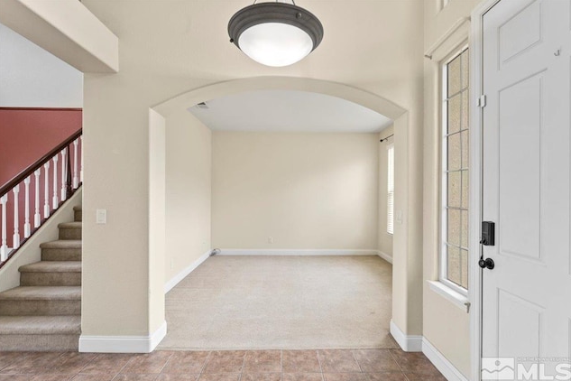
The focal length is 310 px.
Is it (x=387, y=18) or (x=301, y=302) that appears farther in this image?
(x=301, y=302)

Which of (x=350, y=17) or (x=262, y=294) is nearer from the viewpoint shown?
(x=350, y=17)

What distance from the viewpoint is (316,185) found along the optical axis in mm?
7054

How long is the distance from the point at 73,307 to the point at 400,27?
4056mm

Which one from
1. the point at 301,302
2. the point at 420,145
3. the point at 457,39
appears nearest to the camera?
the point at 457,39

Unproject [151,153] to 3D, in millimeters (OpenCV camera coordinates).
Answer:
(-1210, -339, 2774)

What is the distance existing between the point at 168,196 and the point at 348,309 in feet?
9.57

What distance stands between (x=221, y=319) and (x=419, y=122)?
2.90m

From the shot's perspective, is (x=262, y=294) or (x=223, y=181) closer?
(x=262, y=294)

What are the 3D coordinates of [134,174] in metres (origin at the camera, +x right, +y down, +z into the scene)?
(-1.35, -0.14, 2.73)

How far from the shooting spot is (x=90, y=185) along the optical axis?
272 cm

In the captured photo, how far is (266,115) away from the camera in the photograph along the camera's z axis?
5.64 metres

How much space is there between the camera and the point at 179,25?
2.72m

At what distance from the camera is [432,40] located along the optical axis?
2.61m

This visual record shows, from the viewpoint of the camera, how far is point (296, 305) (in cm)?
387

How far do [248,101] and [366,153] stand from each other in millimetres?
3366

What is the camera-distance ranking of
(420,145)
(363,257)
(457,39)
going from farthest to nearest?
(363,257), (420,145), (457,39)

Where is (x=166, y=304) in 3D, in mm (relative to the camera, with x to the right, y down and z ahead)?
(-1501, 1438, 3853)

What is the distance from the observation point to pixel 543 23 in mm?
1481

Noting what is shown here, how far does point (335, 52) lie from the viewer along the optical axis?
8.92 ft

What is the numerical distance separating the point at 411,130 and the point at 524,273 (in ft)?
4.95

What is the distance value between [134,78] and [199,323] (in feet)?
8.33

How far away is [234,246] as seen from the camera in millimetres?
7007
